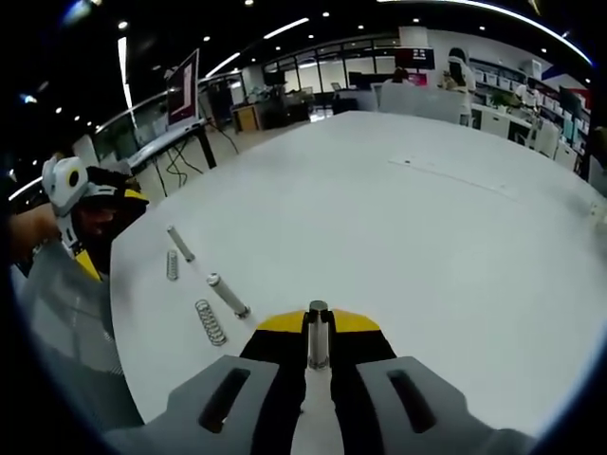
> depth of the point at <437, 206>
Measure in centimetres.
About 25.2 cm from the camera.
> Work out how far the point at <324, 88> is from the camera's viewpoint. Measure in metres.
I'd say 4.453 m.
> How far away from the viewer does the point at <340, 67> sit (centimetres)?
About 398.2 cm from the camera.
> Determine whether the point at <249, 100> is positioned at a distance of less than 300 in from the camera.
yes
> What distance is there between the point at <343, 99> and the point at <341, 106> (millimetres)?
About 190 mm, straight-line.
